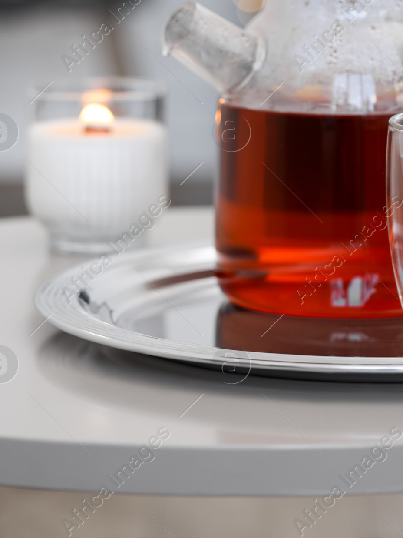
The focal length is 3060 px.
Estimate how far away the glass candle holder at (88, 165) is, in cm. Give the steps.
Edges: (96, 78), (96, 254)
Actual size ~ 9.1 cm
Size in the image = 254 - 78 = 176 px
Distance from the camera = focal length * actual size / size in the image = 3060 * 9.1 / 176 = 158.2 cm
